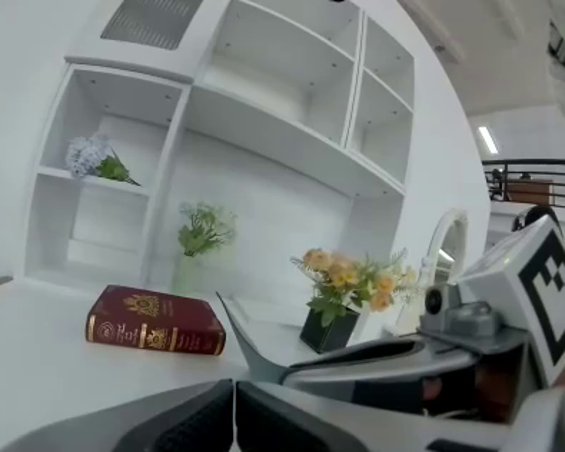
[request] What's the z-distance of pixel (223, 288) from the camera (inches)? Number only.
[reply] 27.7
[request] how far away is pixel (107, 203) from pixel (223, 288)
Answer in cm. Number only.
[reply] 47.5
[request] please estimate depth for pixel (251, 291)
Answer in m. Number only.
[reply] 0.752
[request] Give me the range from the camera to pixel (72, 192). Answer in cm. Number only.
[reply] 43.7
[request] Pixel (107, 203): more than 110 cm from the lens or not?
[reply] no
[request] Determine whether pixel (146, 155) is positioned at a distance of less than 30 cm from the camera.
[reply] no
